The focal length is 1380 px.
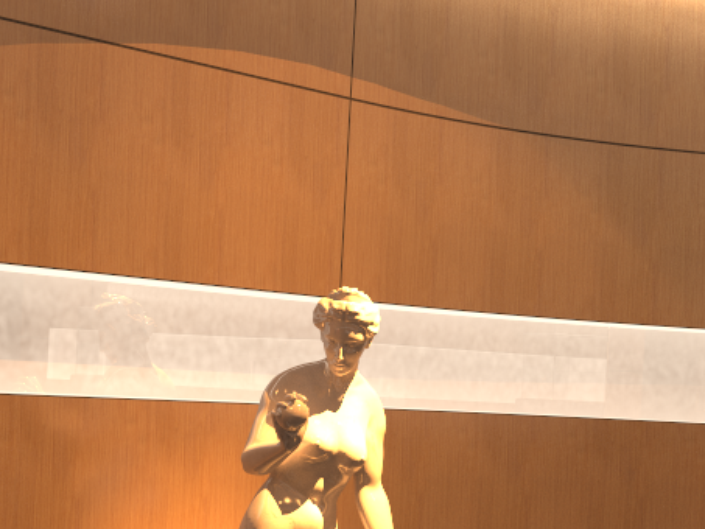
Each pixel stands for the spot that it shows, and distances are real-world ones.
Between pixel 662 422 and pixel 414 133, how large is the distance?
1641mm

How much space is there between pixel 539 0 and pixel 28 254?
2.49 metres

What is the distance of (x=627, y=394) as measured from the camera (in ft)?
19.0

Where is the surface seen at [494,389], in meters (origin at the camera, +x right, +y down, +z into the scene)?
(0.57, 0.51, 5.56)

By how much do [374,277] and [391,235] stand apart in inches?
7.2

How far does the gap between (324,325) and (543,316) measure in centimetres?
166

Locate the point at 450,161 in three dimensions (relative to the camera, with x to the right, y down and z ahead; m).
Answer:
(0.39, -0.40, 5.50)

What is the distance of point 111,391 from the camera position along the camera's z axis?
4.51 meters

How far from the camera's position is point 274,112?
498 cm

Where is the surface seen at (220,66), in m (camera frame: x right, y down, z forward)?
(-0.46, -0.68, 4.83)

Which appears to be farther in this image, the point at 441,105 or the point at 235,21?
the point at 441,105

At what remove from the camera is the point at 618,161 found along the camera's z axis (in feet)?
19.2

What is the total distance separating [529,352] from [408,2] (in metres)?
1.47

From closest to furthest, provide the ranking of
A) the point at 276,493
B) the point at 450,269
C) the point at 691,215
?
the point at 276,493 < the point at 450,269 < the point at 691,215

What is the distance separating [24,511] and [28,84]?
4.36 feet

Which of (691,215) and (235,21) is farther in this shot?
(691,215)

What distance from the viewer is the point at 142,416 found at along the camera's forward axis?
4575 millimetres

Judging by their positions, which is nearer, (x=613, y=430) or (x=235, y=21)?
(x=235, y=21)

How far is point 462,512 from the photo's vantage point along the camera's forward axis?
546 cm

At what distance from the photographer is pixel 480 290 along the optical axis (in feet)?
18.2

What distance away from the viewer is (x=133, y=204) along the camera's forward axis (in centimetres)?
458

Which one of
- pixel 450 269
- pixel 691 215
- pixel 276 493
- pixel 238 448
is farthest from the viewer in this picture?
pixel 691 215

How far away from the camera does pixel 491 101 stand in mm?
5612
